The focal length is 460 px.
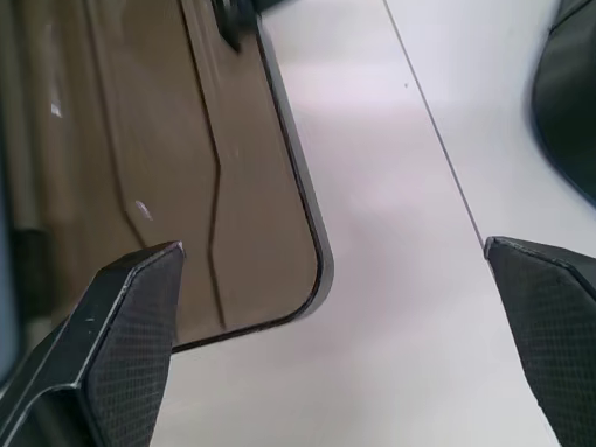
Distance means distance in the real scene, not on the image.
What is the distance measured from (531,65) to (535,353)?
0.962ft

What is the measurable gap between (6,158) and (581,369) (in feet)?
0.519

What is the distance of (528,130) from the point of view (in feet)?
0.982

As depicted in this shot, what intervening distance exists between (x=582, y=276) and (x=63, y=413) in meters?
0.078

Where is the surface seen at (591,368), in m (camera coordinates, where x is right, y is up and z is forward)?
(0.044, -0.022, 0.070)

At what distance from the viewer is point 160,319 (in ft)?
0.274

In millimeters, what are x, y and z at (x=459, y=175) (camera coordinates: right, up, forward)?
(89, 26, 259)

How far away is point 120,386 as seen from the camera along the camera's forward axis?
65mm

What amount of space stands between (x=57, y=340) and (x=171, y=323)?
30mm

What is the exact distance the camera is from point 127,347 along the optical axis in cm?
6.8

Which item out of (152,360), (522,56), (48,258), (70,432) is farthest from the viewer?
(522,56)

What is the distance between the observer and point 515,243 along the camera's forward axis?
9.2 cm

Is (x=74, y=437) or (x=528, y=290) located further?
(x=528, y=290)

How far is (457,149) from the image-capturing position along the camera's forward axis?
0.873ft

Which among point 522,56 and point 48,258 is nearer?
point 48,258

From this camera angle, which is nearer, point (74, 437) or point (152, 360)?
point (74, 437)

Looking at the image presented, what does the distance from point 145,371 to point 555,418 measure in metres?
0.070

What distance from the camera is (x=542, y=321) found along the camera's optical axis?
0.272ft

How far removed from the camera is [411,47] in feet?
0.918

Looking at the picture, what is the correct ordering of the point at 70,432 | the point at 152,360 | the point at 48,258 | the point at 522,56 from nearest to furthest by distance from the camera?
the point at 70,432 < the point at 152,360 < the point at 48,258 < the point at 522,56

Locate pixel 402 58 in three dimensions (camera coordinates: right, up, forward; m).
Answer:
(0.061, 0.096, 0.273)

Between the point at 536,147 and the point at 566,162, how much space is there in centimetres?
3.7

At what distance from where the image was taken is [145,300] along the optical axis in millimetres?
77
